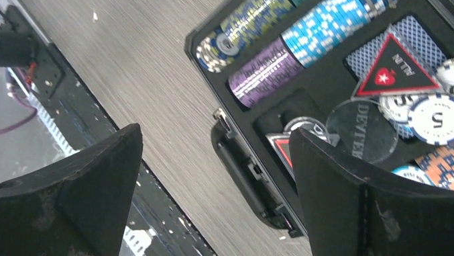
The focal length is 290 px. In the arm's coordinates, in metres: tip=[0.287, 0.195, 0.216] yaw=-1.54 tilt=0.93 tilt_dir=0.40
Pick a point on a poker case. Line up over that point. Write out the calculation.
Poker case: pixel (444, 2)
Going straight down, the gripper lands at: (286, 111)
Error right in the picture ≈ 0.128 m
Error up in the picture ≈ 0.090 m
Picture right, in the arm's axes = (cos(yaw), sin(yaw)) = (cos(-1.54), sin(-1.54)) = (0.031, -1.000)
Picture up, in the arm's axes = (-sin(yaw), cos(yaw)) = (1.000, 0.031)
Move = error right * picture right + error up * picture up = 0.128 * (0.031, -1.000) + 0.090 * (1.000, 0.031) = (0.094, -0.125) m
Target = tip + move = (0.287, 0.195) + (0.094, -0.125) = (0.381, 0.070) m
Length of the move = sqrt(0.094^2 + (-0.125)^2) = 0.156 m
Lined up already (within 0.02 m)? 0.156 >= 0.02, so no
